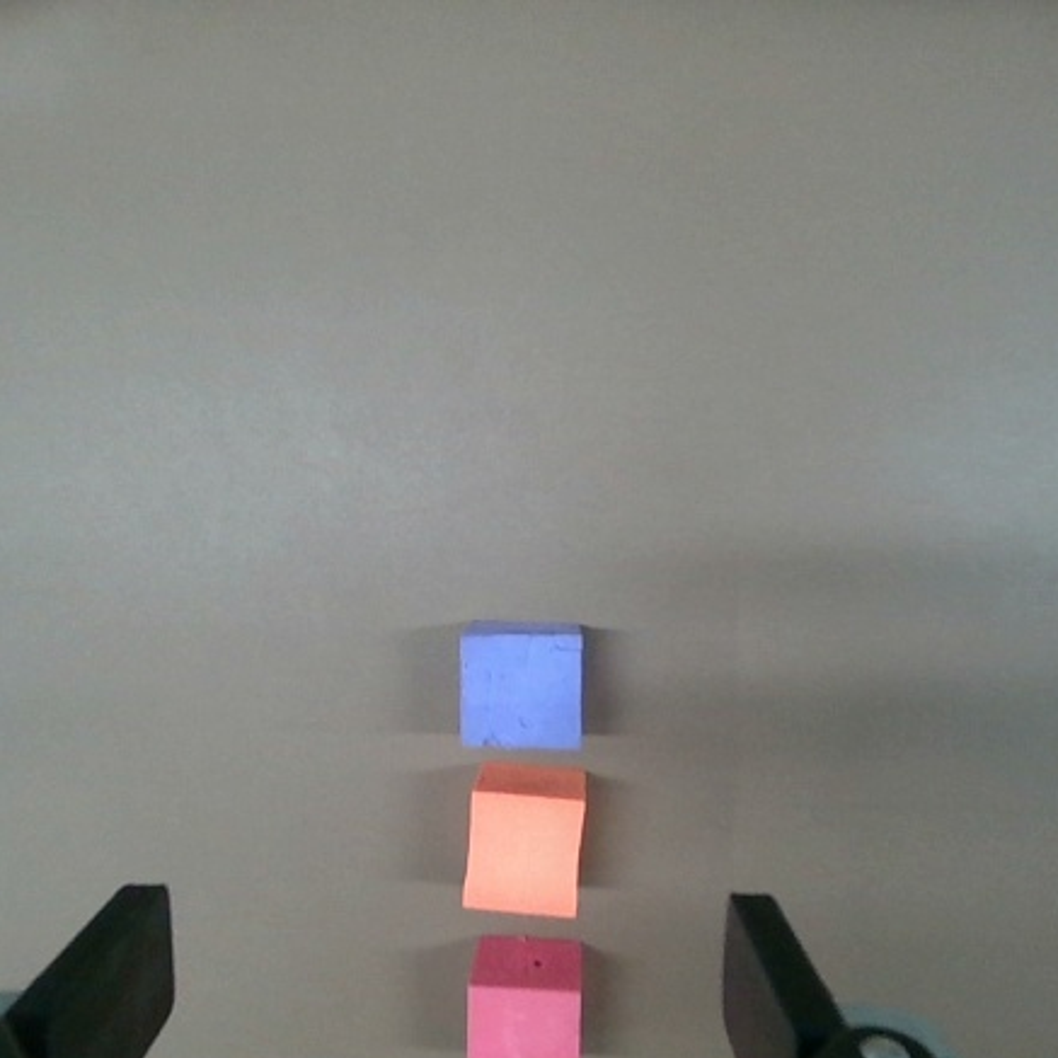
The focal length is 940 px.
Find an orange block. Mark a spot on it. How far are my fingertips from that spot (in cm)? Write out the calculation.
Where the fingertips would meet: at (449, 946), depth ≈ 16.4 cm
Orange block: at (526, 809), depth ≈ 48.7 cm
Forward = object depth - fingertip depth = 48.7 - 16.4 = 32.3 cm
Right of the fingertips ≈ 2.0 cm
Down from the fingertips ≈ 5.1 cm
Distance = √(forward² + right² + down²) = √(32.3² + 2.0² + 5.1²) = 32.8 cm
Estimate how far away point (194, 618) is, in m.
0.545
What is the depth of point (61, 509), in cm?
54.5
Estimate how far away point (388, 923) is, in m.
0.553
